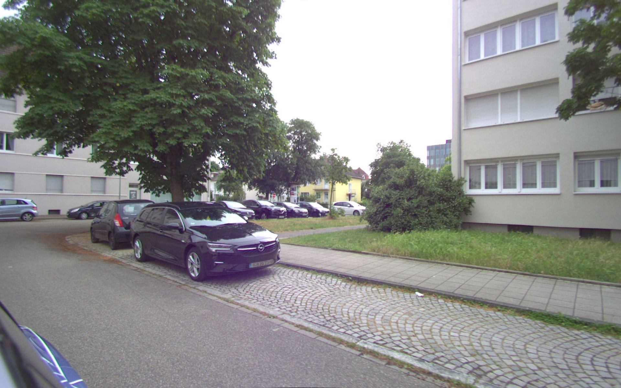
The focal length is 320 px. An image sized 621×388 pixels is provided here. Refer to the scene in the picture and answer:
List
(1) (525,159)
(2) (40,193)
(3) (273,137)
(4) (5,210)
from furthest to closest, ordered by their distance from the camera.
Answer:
(2) (40,193) → (4) (5,210) → (3) (273,137) → (1) (525,159)

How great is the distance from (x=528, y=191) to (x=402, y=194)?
474 cm

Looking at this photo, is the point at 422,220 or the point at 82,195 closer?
the point at 422,220

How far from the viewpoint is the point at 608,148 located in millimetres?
10979

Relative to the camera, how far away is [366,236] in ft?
39.8

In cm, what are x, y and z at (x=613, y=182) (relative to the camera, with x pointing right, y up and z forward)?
(1067, 35, 1117)

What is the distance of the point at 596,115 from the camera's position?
11.1 m

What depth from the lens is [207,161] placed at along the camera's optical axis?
701 inches

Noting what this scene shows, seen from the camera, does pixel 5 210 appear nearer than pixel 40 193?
Yes

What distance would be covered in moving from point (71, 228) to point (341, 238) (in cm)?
1525

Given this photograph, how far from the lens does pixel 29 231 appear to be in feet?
52.2

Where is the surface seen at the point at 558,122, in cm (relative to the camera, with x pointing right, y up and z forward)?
(923, 251, 1178)

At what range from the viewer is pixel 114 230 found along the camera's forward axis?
9.88m

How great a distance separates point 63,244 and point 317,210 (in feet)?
60.8

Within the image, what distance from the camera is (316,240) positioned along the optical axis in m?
10.7

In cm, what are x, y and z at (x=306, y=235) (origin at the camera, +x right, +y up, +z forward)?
(3, -168, 1324)

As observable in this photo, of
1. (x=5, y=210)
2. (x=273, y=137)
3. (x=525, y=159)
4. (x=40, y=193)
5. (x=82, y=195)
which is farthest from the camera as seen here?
(x=82, y=195)

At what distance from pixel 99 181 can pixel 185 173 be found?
56.4ft

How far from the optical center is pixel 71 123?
647 inches

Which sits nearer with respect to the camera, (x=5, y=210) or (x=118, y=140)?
(x=118, y=140)

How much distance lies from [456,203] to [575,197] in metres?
3.83

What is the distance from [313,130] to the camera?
167 ft

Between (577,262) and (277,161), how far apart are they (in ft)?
131
